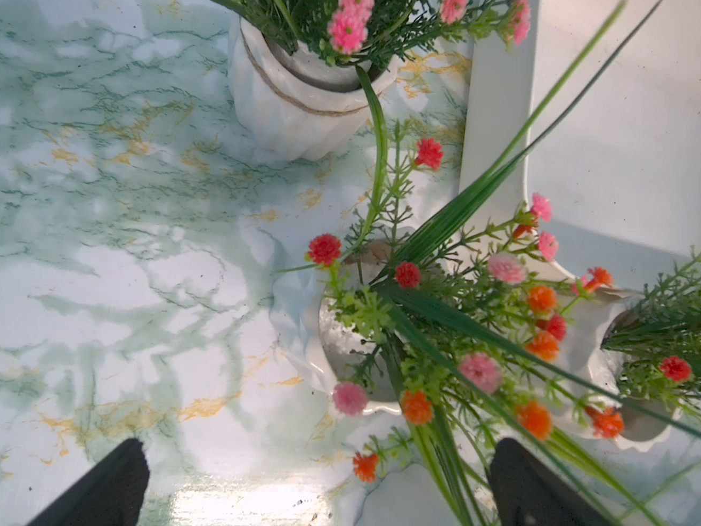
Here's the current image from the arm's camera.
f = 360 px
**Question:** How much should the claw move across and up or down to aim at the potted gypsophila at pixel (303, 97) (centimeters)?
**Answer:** left: 0.3; up: 7.4

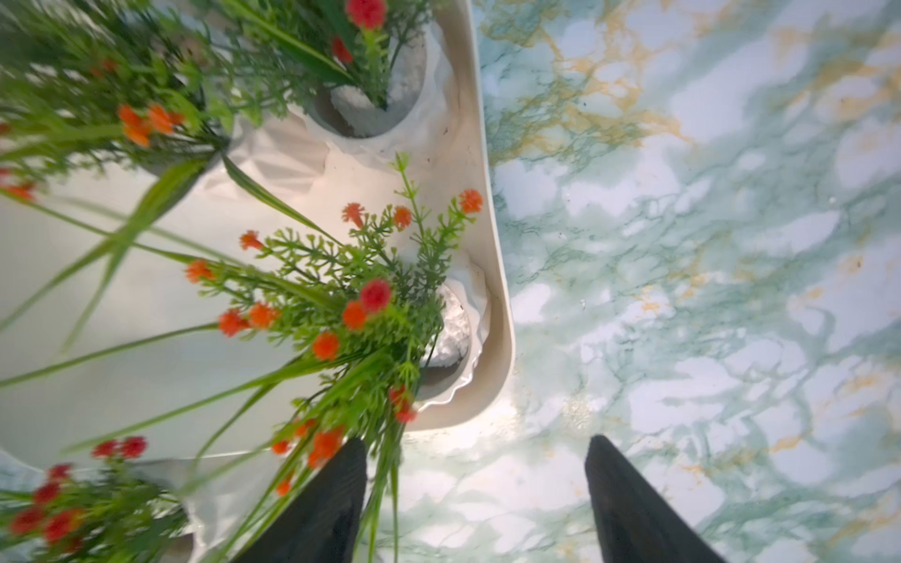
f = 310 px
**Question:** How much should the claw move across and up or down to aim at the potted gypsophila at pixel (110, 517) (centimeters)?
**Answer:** left: 22.2; down: 12.3

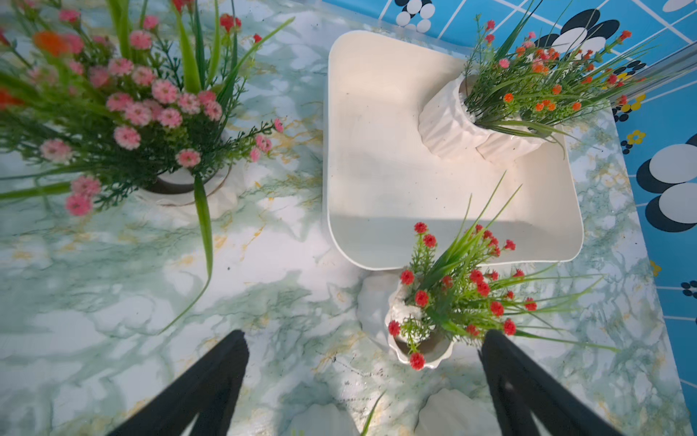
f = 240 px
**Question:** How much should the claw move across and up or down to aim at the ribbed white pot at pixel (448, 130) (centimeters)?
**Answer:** right: 11.9; up: 2.4

